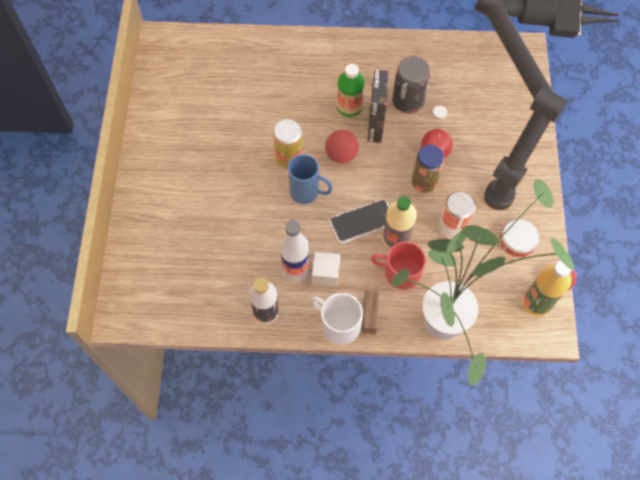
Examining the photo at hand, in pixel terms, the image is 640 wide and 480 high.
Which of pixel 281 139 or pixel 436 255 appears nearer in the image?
pixel 436 255

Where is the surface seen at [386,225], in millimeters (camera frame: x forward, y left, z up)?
(1742, -147, 32)

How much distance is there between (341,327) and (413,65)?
0.645 metres

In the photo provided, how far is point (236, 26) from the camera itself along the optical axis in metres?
2.082

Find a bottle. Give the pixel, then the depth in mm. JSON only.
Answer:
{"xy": [294, 253], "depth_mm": 1648}

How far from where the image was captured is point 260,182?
6.200 ft

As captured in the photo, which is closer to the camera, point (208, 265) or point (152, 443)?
point (208, 265)

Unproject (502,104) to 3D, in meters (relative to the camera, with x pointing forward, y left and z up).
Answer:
(1.984, -0.459, 0.341)

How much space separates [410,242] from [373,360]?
2.804ft

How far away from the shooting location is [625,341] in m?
2.536

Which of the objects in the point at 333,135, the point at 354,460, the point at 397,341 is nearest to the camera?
the point at 397,341

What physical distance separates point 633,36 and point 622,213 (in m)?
0.779

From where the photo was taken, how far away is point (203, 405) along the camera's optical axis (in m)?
2.446

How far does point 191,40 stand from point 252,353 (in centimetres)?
100.1

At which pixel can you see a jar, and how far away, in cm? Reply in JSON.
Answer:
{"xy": [411, 84], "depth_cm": 186.1}

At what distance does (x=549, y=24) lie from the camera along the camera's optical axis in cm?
183.7

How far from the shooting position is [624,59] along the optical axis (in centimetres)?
299.5

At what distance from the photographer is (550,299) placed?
1.652 m

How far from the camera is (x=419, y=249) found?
5.705 feet
